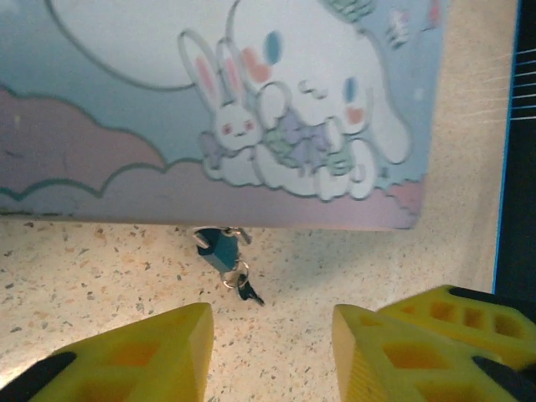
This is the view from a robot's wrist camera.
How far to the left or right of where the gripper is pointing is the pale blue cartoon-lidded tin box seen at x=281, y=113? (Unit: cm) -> 0.2cm to the right
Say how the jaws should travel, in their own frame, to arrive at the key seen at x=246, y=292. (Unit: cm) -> 1.4cm to the left; 5.3cm down; 6.9cm forward
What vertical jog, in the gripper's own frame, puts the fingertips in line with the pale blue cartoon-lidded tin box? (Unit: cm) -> 5.4cm up
